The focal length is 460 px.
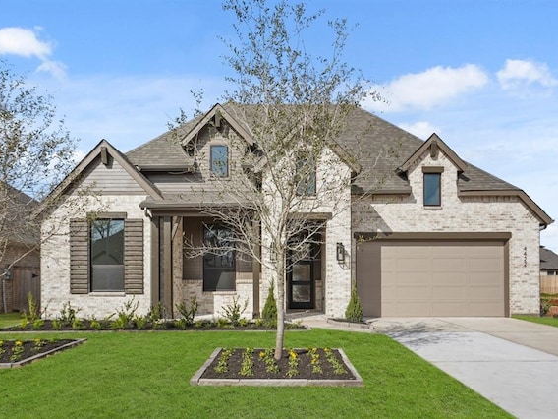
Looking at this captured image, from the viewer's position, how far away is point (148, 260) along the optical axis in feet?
51.2

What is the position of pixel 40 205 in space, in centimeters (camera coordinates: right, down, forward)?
(-572, -11, 1127)

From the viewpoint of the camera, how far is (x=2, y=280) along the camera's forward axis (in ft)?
67.6

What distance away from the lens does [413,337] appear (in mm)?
12102

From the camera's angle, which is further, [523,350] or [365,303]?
[365,303]

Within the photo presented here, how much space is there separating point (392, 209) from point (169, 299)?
843 centimetres

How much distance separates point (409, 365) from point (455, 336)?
415 centimetres

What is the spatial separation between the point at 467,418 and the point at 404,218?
11220 millimetres

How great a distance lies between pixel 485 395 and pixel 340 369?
7.62ft

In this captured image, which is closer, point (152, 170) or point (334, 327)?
point (334, 327)

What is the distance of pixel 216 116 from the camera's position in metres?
14.4

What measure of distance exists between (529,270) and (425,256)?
149 inches

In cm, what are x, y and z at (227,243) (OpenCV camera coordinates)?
(-188, 124, 1698)

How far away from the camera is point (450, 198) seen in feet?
55.2

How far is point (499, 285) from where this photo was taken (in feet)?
54.9

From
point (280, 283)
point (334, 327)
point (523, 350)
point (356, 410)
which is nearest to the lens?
point (356, 410)

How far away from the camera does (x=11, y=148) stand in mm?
10148

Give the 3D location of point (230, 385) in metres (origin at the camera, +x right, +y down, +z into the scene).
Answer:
(-0.77, 2.78, 7.36)

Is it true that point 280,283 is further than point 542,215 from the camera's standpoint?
No

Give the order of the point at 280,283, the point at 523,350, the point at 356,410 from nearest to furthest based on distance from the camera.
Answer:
the point at 356,410 < the point at 280,283 < the point at 523,350

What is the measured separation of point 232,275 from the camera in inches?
657

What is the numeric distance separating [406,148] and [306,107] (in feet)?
37.4

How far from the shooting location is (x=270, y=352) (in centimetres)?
920
